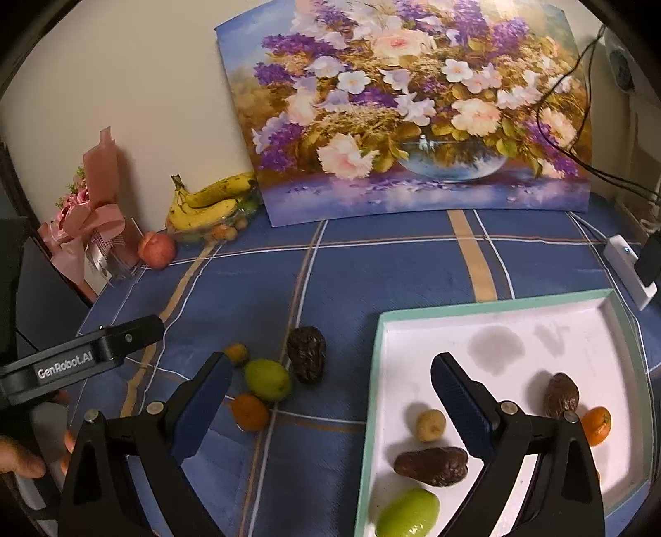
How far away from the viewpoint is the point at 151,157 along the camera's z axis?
1.417ft

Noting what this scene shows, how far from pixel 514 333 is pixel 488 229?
162mm

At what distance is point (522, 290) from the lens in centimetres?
21.6

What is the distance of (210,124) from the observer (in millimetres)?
379

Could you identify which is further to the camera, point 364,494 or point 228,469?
point 228,469

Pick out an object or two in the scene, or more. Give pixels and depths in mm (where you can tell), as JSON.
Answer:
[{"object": "dark wrinkled fruit", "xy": [307, 358], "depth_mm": 221}, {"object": "white charger", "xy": [630, 271]}, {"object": "green fruit", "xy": [408, 516]}, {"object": "white tray", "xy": [496, 331], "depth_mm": 203}, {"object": "small yellow fruit", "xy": [431, 424], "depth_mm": 154}, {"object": "orange", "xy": [597, 426]}]

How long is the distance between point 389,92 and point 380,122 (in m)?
0.048

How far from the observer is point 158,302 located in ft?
1.218

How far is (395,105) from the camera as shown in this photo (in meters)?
0.271

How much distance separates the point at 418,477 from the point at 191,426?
15.3 centimetres

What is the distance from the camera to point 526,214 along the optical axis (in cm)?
29.7

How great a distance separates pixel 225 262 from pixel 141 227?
0.456 m

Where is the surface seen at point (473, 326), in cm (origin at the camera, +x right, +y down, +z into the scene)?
(13.8, 4.2, 21.3)

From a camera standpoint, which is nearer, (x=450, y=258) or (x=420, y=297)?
(x=420, y=297)

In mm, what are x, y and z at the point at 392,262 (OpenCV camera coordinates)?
(75, -26, 297)

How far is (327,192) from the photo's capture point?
371mm

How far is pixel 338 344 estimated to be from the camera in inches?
9.61
